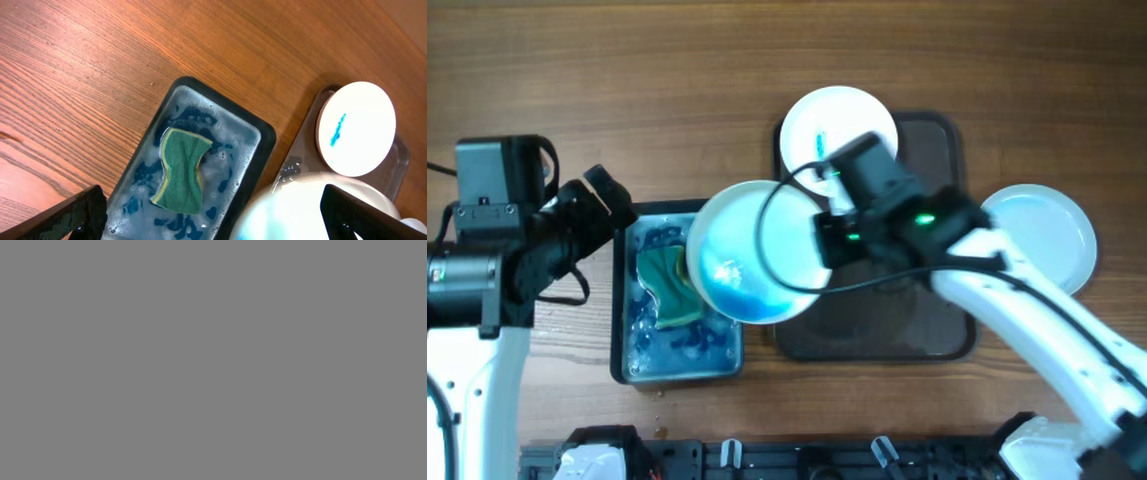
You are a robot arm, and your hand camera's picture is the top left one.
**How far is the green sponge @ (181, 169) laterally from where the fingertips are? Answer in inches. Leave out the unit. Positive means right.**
-1.8

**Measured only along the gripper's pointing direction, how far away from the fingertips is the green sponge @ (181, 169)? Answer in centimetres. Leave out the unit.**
16.9

